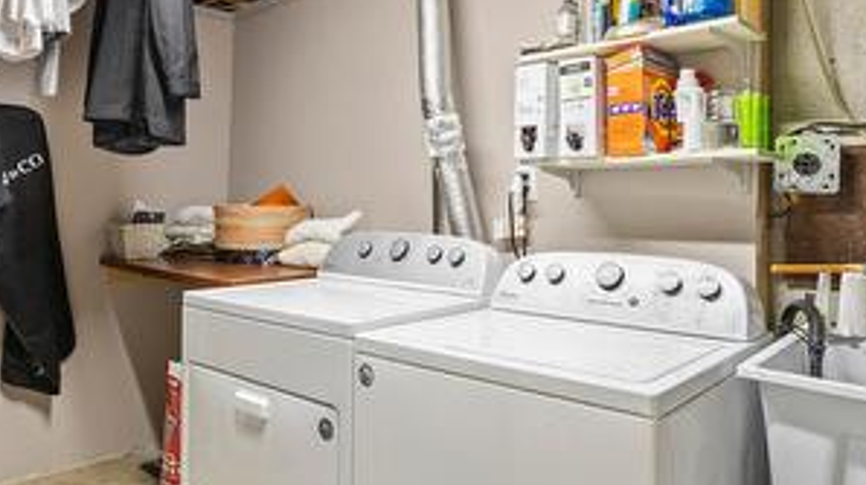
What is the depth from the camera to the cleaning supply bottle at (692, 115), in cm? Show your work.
Opposite edges: (690, 67), (690, 151)
Real span across the line of sight ≈ 21.8 cm
Apparent span = 151 - 67 = 84 px
Focal length ≈ 670 px
Depth = focal length * real span / apparent span = 670 * 21.8 / 84 = 173.9 cm
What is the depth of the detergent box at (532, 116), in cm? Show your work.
Opposite edges: (535, 60), (534, 159)
Real span across the line of sight ≈ 28.6 cm
Apparent span = sqrt((535 - 534)^2 + (159 - 60)^2) = 99 px
Depth = focal length * real span / apparent span = 670 * 28.6 / 99 = 193.6 cm
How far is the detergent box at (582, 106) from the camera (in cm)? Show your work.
Opposite edges: (579, 57), (580, 157)
Real span across the line of sight ≈ 28.1 cm
Apparent span = sqrt((580 - 579)^2 + (157 - 57)^2) = 100 px
Depth = focal length * real span / apparent span = 670 * 28.1 / 100 = 188.3 cm
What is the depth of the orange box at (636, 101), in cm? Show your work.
Opposite edges: (638, 45), (639, 155)
Real span across the line of sight ≈ 29.9 cm
Apparent span = sqrt((639 - 638)^2 + (155 - 45)^2) = 110 px
Depth = focal length * real span / apparent span = 670 * 29.9 / 110 = 182.1 cm
